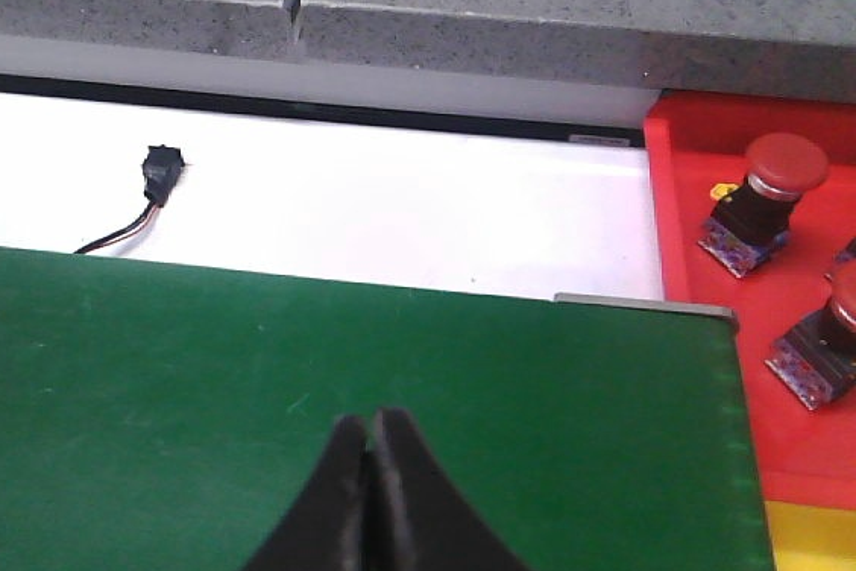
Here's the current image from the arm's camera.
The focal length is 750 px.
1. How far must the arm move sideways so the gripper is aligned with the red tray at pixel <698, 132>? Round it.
Right 20 centimetres
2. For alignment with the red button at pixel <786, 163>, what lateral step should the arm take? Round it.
Right 20 centimetres
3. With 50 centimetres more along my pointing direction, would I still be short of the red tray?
Nope
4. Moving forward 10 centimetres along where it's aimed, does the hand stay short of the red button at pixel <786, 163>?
Yep
